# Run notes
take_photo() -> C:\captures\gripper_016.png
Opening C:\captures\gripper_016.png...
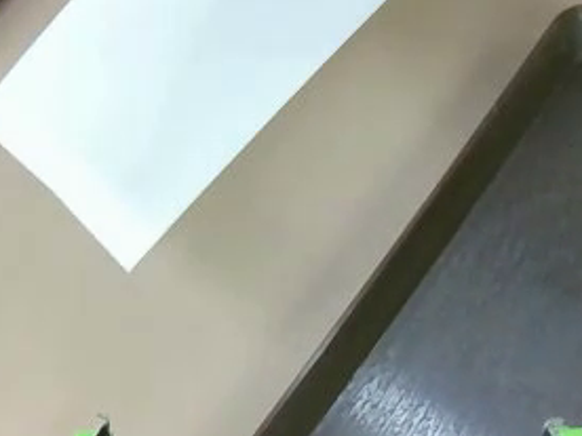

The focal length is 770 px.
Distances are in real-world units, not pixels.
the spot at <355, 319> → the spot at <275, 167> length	12.4 centimeters
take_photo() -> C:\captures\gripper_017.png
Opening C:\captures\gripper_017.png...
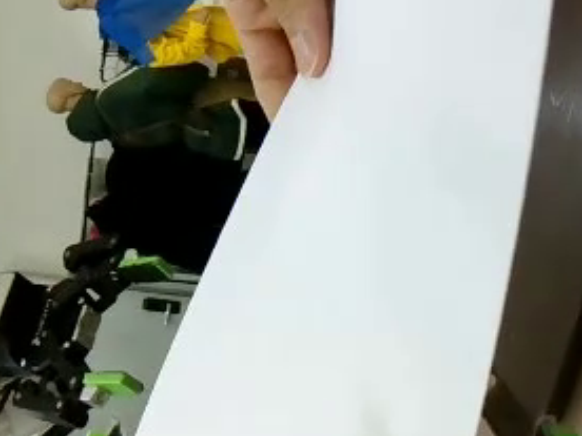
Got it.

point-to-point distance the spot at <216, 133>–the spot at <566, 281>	306.3 centimeters
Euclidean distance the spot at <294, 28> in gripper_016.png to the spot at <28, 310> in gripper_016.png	27.1 centimeters
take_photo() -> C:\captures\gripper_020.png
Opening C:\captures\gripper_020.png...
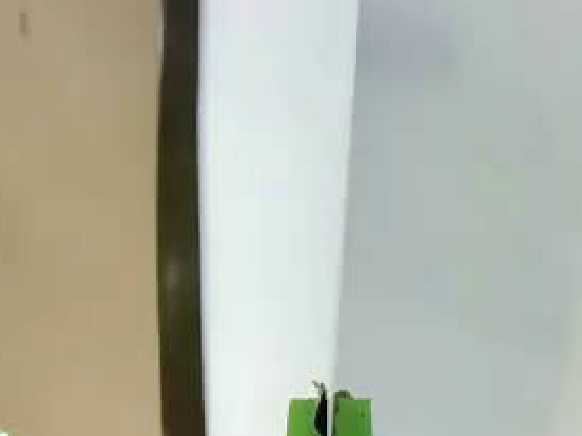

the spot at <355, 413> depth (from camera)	13.4 centimeters
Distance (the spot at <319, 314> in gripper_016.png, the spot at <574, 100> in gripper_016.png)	20.6 centimeters
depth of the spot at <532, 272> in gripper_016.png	42.0 centimeters
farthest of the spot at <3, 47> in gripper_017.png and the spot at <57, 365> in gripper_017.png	The spot at <3, 47> in gripper_017.png
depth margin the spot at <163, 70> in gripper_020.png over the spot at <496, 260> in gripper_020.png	6.8 centimeters
